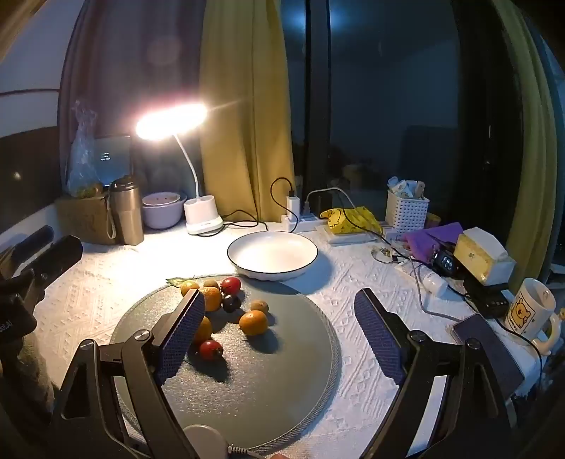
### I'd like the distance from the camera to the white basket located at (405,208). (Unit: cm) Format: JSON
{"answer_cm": 47.8}

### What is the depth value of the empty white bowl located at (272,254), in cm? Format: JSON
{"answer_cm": 45.3}

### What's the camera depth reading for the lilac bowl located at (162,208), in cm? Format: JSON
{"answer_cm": 50.7}

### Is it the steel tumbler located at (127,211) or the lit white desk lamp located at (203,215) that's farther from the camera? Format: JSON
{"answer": "lit white desk lamp"}

